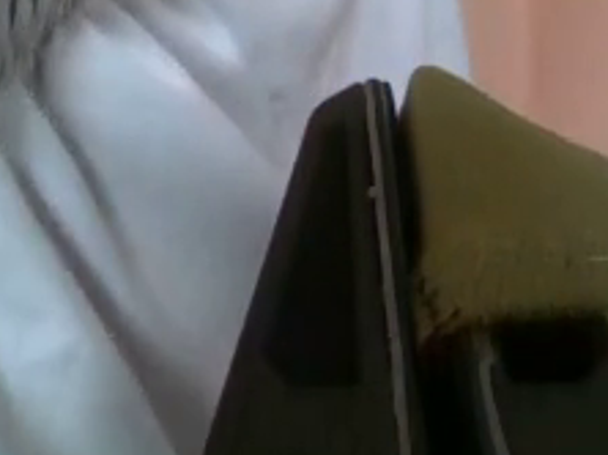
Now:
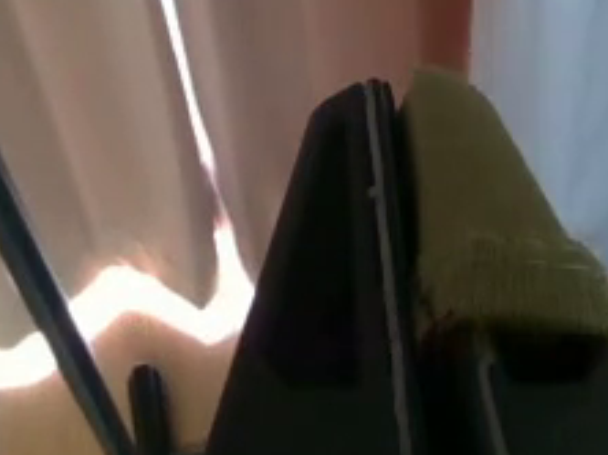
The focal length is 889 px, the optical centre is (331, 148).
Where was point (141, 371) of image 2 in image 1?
out of view
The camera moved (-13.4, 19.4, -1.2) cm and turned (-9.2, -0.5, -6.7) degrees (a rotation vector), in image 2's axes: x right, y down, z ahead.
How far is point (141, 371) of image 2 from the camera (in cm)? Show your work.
In image 1: out of view, so can't triangulate
Depth ≈ 93.6 cm
